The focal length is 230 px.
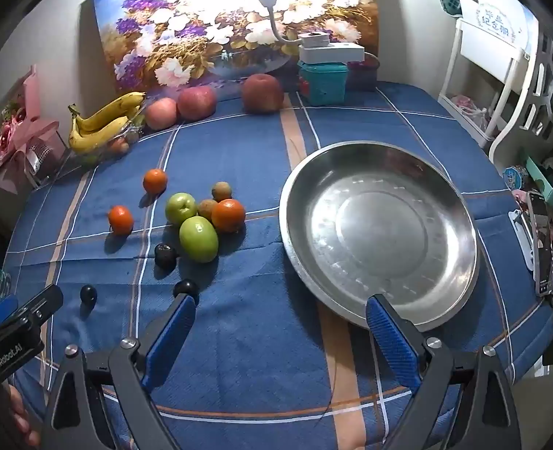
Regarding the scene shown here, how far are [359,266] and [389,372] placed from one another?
11.4 centimetres

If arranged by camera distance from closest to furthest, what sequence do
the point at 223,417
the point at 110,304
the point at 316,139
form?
the point at 223,417
the point at 110,304
the point at 316,139

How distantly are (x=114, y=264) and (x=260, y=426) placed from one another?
0.255 meters

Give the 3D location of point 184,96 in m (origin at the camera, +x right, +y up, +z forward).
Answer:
(-0.177, 0.249, 0.357)

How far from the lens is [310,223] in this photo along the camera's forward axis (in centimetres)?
24.4

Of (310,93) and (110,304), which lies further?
(310,93)

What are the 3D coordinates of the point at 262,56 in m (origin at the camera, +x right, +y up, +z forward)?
(-0.030, 0.344, 0.364)

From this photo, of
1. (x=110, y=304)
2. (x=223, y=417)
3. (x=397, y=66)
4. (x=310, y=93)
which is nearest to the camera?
(x=223, y=417)

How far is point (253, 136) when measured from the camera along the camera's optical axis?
33.5 centimetres

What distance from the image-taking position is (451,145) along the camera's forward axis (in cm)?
31.6

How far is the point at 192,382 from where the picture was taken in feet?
0.531

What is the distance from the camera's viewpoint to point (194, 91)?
14.00 inches

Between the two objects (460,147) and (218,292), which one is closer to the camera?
(218,292)

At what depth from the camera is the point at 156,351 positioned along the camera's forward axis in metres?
0.064

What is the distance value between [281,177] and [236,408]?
263mm

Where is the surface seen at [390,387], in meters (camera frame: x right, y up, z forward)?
(0.104, -0.148, 0.146)

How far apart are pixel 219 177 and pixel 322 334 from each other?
0.760 ft

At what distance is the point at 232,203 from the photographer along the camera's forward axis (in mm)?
233

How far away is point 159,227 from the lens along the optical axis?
0.855 feet

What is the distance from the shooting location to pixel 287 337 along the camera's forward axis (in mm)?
184

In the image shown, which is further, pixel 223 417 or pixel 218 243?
pixel 218 243

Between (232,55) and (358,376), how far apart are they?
54.5cm
